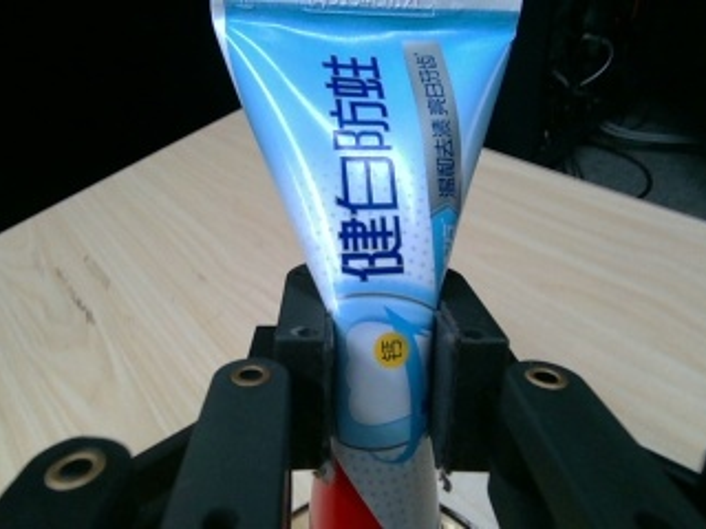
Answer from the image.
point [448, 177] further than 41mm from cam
Yes.

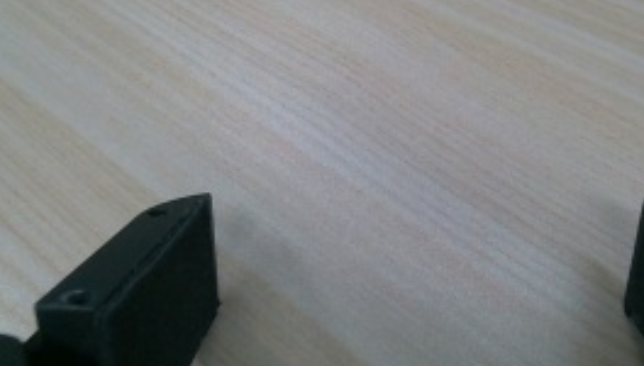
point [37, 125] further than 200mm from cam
No.

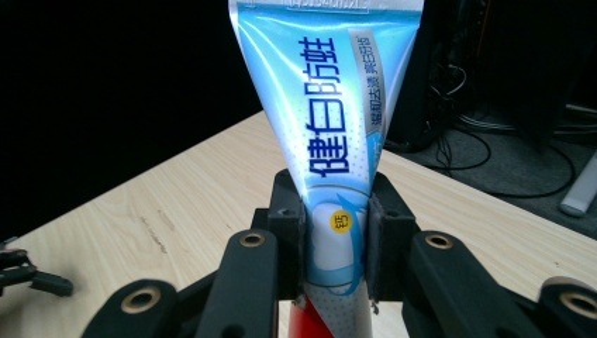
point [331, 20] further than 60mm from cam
Yes.

